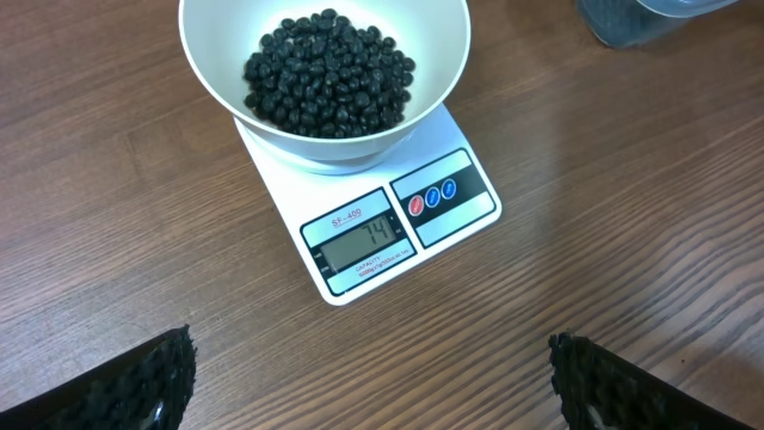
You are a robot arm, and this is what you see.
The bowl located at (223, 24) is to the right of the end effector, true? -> no
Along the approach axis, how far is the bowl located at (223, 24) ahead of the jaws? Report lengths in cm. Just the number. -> 20.9
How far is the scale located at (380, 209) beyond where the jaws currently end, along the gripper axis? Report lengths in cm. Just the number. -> 18.4
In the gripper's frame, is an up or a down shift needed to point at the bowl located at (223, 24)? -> up
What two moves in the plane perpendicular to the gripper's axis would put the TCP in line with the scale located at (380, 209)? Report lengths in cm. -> left by 0.2; down by 4.7
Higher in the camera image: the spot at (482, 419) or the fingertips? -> the fingertips
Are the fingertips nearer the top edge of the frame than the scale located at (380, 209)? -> no
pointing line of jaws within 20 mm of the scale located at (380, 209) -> no
